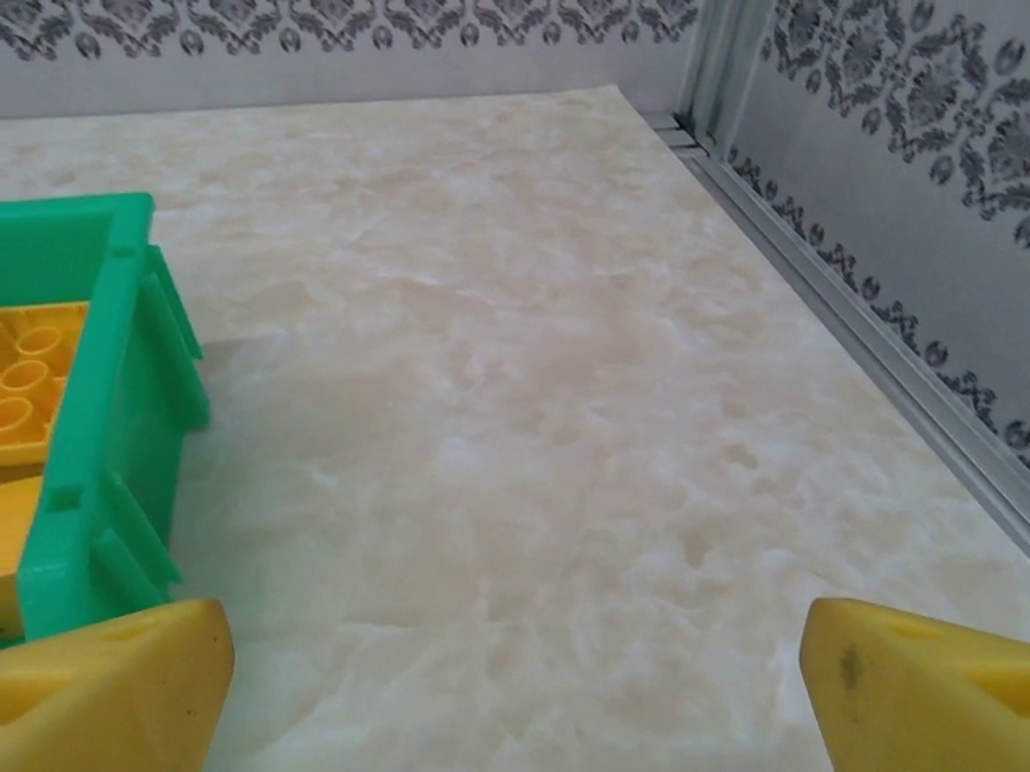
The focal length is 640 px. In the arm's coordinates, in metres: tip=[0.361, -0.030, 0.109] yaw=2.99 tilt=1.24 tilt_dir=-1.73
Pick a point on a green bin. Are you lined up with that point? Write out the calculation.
Green bin: pixel (113, 420)
Where the gripper would land if lowered vertically: below the image
Error right in the image ≈ -0.096 m
Error up in the image ≈ 0.059 m
Image right, in the arm's axes = (cos(yaw), sin(yaw)) = (cos(2.99), sin(2.99)) = (-0.989, 0.151)
Image up, in the arm's axes = (-sin(yaw), cos(yaw)) = (-0.151, -0.989)
Move = error right * image right + error up * image up = -0.096 * (-0.989, 0.151) + 0.059 * (-0.151, -0.989) = (0.086, -0.073) m
New position = tip + move = (0.361, -0.030) + (0.086, -0.073) = (0.447, -0.103) m
Length of the move = sqrt(0.086^2 + (-0.073)^2) = 0.113 m
Lined up (within 0.02 m)? 0.113 >= 0.02, so no
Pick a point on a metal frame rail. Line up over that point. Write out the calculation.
Metal frame rail: pixel (839, 306)
Where the gripper would land if lowered vertically: below the image
Error right in the image ≈ 0.194 m
Error up in the image ≈ 0.255 m
Image right, in the arm's axes = (cos(yaw), sin(yaw)) = (cos(2.99), sin(2.99)) = (-0.989, 0.151)
Image up, in the arm's axes = (-sin(yaw), cos(yaw)) = (-0.151, -0.989)
Move = error right * image right + error up * image up = 0.194 * (-0.989, 0.151) + 0.255 * (-0.151, -0.989) = (-0.230, -0.223) m
New position = tip + move = (0.361, -0.030) + (-0.230, -0.223) = (0.131, -0.253) m
Length of the move = sqrt((-0.230)^2 + (-0.223)^2) = 0.320 m
Already lined up (within 0.02 m)? 0.320 >= 0.02, so no
